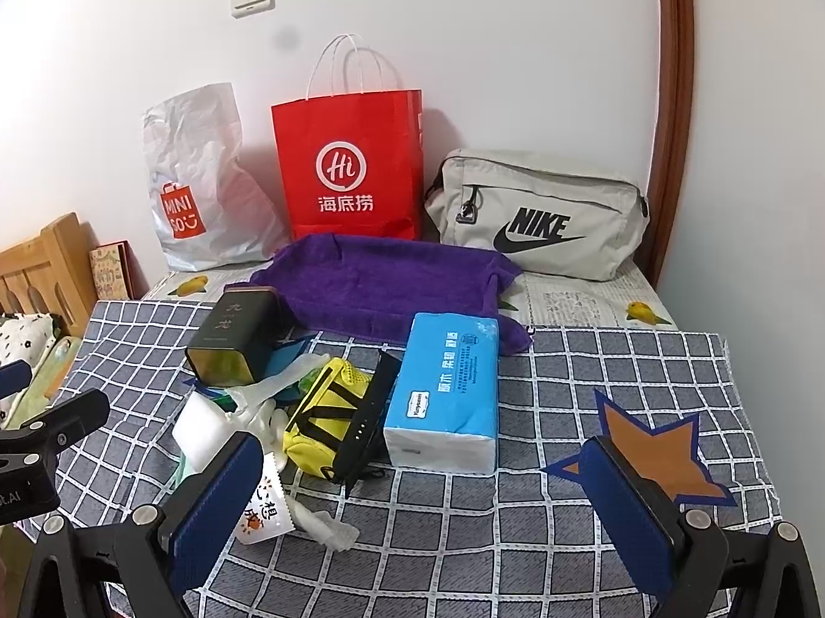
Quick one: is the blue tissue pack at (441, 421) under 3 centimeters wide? no
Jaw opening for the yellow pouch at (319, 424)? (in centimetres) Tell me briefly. Around 4.8 centimeters across.
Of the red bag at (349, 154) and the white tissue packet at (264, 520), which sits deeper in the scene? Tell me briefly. the red bag
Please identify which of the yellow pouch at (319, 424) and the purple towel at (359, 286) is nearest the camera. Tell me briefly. the yellow pouch
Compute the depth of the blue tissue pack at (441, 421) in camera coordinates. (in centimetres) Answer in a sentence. It's roughly 28.2 centimeters from the lens.
